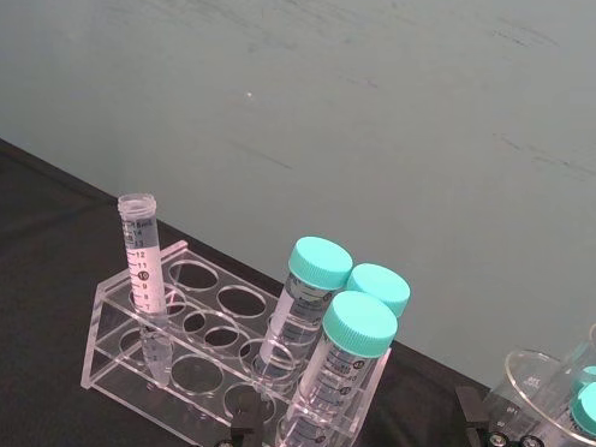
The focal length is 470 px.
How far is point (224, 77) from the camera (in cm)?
76.7
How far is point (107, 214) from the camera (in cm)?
44.0
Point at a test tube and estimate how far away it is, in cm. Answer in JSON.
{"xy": [137, 208], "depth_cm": 23.6}
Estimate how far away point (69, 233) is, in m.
0.397
